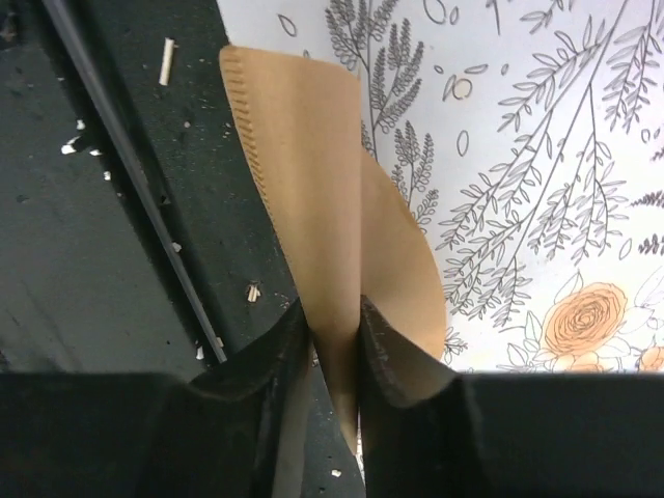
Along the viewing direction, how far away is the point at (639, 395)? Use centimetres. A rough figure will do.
Estimated at 3 centimetres.
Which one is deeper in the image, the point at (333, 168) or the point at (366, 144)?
Probably the point at (366, 144).
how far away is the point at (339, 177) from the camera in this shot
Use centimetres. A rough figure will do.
Roughly 10 centimetres.
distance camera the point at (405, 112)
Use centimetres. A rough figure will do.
12 centimetres, roughly.
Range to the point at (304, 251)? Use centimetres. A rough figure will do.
10 centimetres.
